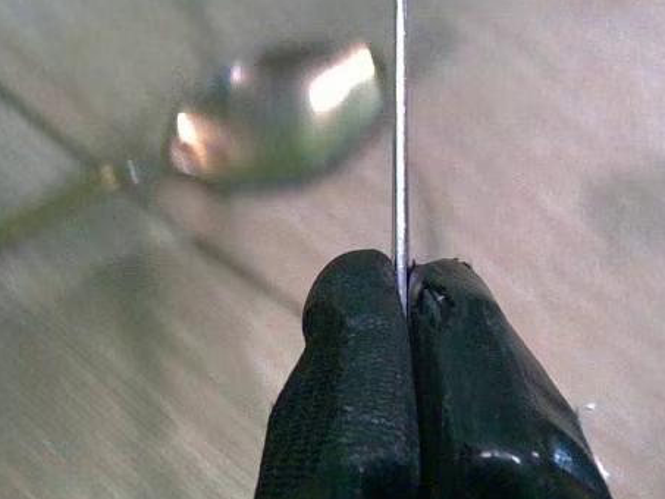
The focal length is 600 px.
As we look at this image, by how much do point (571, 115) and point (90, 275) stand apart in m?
0.166

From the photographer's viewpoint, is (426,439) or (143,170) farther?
(143,170)

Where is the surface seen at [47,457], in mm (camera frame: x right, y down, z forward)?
(-70, 51, 150)

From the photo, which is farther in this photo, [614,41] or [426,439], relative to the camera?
[614,41]

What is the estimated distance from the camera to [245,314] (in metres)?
0.169

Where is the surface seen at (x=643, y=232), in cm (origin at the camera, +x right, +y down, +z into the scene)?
(10.3, -0.6, 19.4)

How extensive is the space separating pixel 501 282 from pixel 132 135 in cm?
12.2

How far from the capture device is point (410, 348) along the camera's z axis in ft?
0.256

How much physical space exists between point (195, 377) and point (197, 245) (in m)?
0.038

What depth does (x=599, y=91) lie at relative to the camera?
0.212m

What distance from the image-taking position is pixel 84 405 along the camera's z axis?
0.509 feet

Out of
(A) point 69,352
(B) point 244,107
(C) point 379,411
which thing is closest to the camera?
(C) point 379,411

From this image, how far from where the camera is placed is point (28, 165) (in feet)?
0.580

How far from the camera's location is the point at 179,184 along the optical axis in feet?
0.592

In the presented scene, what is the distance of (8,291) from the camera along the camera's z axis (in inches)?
6.41

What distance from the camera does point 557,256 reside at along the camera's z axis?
0.187 metres

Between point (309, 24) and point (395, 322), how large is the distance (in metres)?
0.161

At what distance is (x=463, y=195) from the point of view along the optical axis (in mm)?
191

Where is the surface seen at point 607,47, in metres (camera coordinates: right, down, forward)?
(0.104, -0.077, 0.220)

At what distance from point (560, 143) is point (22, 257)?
0.172m

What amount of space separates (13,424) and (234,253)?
0.070 meters

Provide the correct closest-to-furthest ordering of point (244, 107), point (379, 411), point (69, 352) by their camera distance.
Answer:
point (379, 411)
point (69, 352)
point (244, 107)

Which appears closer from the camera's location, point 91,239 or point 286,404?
point 286,404
